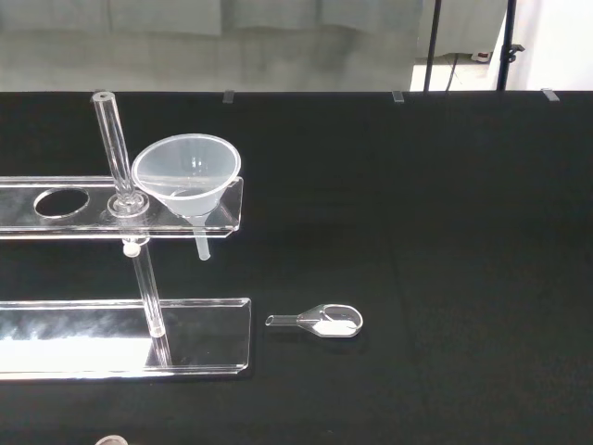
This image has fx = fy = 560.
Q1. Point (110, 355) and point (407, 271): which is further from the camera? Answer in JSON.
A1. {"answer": "point (407, 271)"}

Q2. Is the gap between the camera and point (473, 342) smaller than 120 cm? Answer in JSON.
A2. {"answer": true}

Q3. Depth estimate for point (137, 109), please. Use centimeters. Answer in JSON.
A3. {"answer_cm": 98.0}

